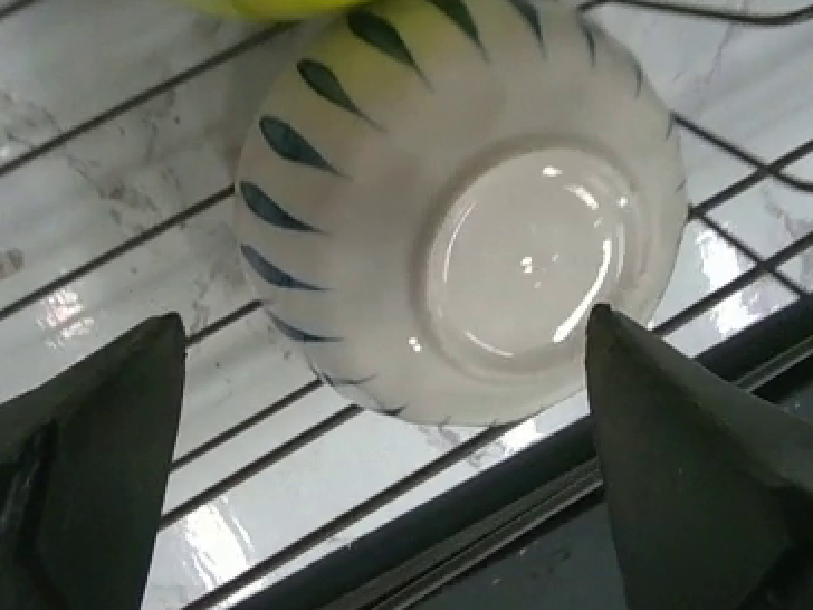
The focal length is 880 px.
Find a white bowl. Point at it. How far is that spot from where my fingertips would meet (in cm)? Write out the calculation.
Where the fingertips would meet: at (382, 333), depth ≈ 14.9 cm
White bowl: at (461, 173), depth ≈ 17.5 cm
Forward = object depth - fingertip depth = 17.5 - 14.9 = 2.6 cm
Right of the fingertips ≈ 1.5 cm
Down from the fingertips ≈ -2.9 cm
Distance = sqrt(forward^2 + right^2 + down^2) = sqrt(2.6^2 + 1.5^2 + (-2.9)^2) = 4.2 cm
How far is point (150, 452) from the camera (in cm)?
12.7
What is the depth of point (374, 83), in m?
0.181
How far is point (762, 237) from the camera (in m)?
0.309
